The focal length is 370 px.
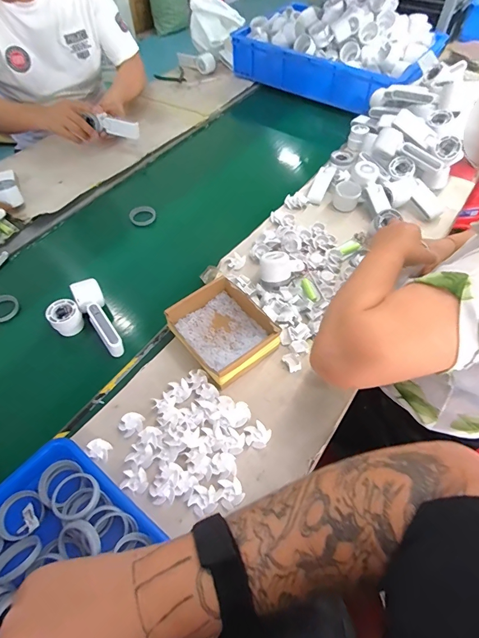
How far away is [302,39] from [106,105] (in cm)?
69.0

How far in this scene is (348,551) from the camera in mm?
237

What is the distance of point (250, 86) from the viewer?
134.0cm

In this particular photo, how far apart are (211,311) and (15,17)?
1.117m

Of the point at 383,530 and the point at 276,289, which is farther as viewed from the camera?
the point at 276,289

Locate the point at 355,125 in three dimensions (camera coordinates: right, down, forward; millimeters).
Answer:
(337, -561, 1071)

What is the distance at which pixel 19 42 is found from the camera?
112.6 centimetres

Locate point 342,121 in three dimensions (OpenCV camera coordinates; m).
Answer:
(0.369, -0.707, 1.322)

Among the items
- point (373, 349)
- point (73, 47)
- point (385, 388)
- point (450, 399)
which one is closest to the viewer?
point (373, 349)

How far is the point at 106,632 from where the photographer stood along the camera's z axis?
0.220 m

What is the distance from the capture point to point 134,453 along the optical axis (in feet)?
1.832

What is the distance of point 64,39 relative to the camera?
117.3 cm

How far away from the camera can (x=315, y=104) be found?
51.91 inches

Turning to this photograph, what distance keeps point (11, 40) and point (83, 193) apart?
608 mm

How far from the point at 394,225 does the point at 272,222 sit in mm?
341

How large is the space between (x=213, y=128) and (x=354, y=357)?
1029 millimetres

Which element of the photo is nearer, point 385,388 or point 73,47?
point 385,388

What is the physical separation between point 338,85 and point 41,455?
131.1 cm

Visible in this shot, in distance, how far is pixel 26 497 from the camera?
52.9 centimetres

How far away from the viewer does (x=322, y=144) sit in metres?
1.355

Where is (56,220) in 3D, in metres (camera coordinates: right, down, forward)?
(-0.453, -0.243, 0.912)

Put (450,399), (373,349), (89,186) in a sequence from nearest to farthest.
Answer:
(373,349) < (450,399) < (89,186)

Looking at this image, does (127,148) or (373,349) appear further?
(127,148)
